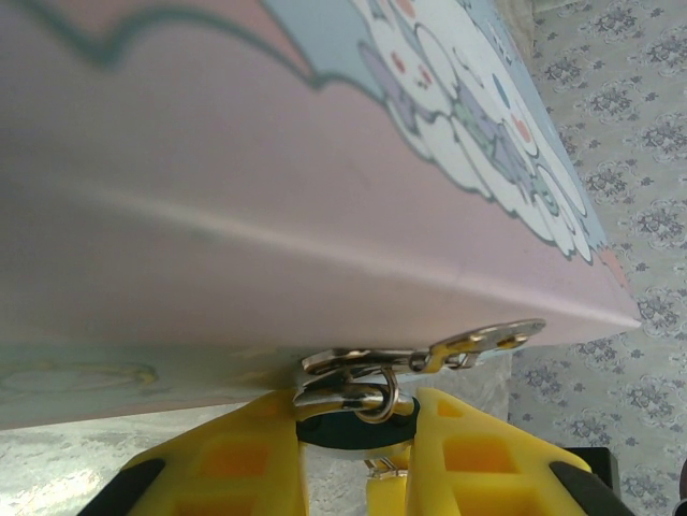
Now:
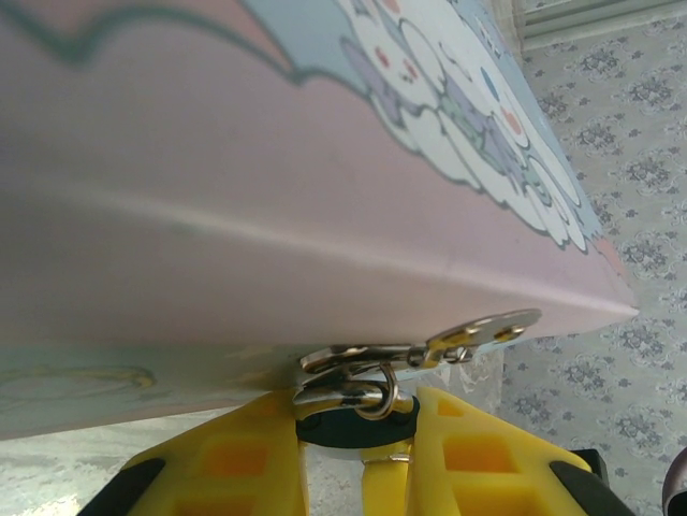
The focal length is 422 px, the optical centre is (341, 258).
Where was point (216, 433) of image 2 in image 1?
on the gripper
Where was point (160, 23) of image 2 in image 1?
moved
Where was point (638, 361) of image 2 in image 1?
[651, 332]
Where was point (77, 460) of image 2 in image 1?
[84, 437]
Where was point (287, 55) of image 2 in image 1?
moved
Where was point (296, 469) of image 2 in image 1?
on the gripper
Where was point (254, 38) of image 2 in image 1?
moved
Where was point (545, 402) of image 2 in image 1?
[556, 374]
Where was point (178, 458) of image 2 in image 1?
on the gripper
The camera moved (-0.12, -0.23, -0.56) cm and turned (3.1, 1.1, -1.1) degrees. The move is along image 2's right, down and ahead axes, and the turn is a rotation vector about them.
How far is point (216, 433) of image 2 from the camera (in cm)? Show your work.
Match in image 1: it moves with the camera, so can't triangulate
Estimated depth ≈ 7.2 cm
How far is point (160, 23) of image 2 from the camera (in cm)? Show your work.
Match in image 1: it moved, so can't triangulate
Estimated depth ≈ 3.8 cm
